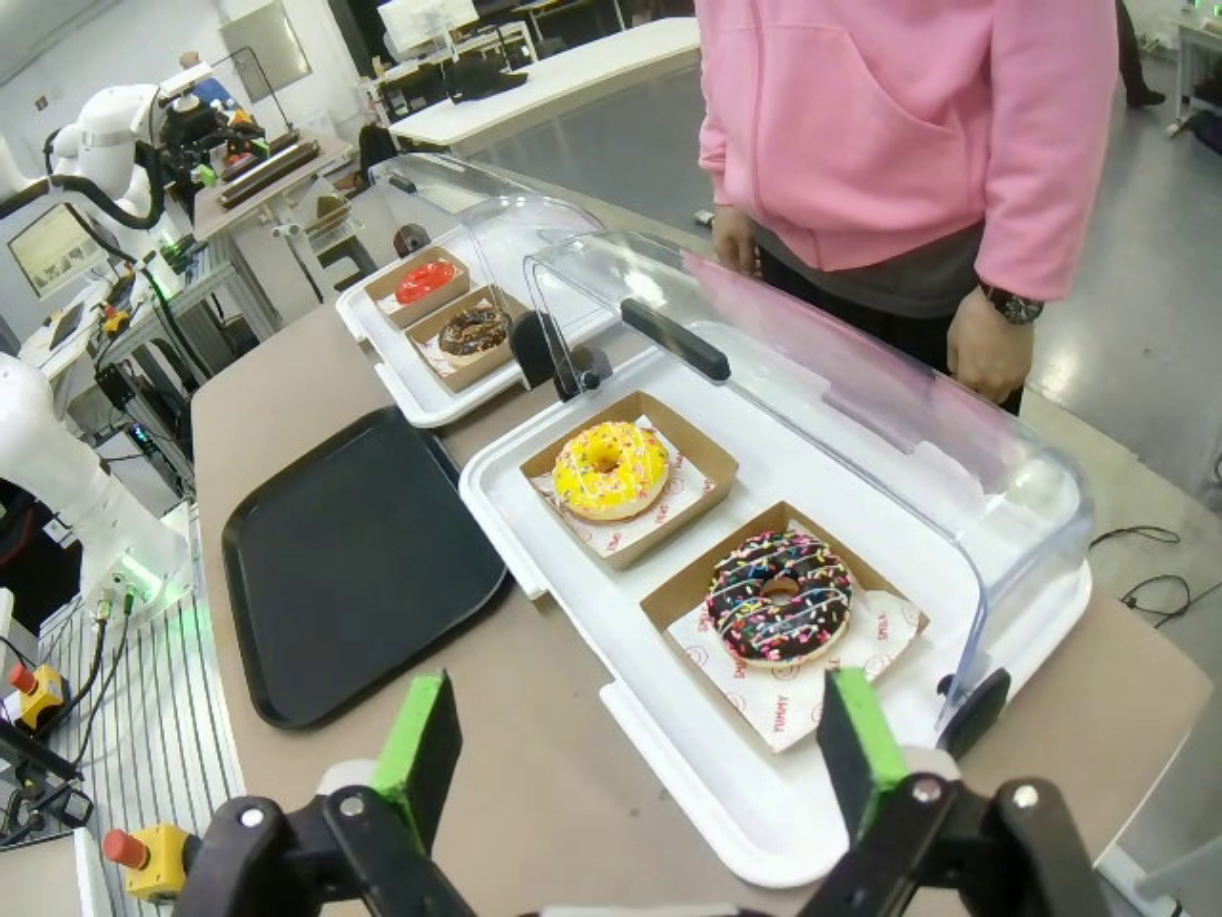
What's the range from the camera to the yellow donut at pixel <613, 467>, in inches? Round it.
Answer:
I'd say 22 in.
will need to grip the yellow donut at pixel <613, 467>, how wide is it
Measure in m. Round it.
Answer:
Approximately 0.09 m.
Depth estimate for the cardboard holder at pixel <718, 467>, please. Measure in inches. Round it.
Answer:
21 in.
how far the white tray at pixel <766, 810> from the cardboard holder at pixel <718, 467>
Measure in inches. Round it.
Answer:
Estimated: 11 in.
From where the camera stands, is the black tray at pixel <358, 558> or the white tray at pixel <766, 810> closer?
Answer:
It looks like the white tray is nearer.
